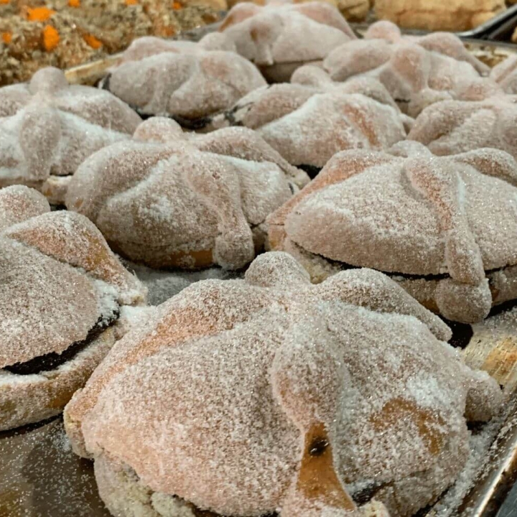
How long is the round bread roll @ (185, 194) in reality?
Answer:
0.115 m
